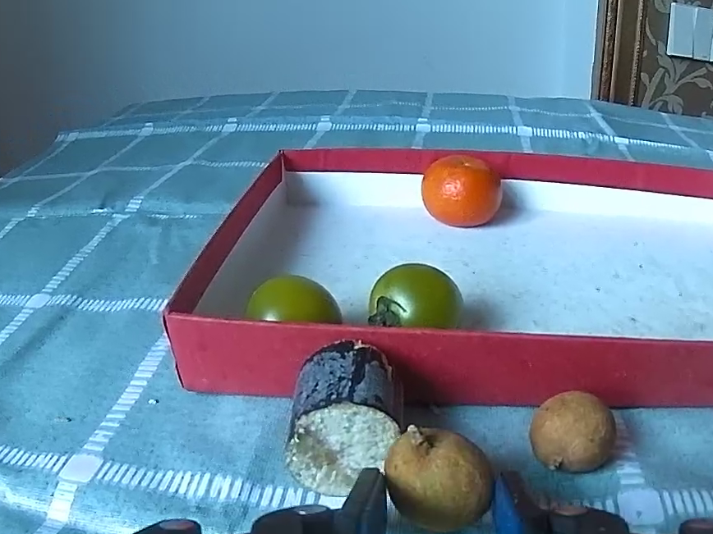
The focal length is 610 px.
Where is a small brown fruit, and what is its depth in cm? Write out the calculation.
Location: (572, 431)
Endpoints: (530, 431), (616, 431)
Size in pixels = 616 - 530 = 86 px
Real size ~ 2.7 cm
Depth = focal length * real size / size in pixels = 610 * 2.7 / 86 = 19.2 cm
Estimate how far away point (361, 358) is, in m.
0.180
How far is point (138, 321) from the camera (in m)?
0.253
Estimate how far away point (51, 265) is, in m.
0.294
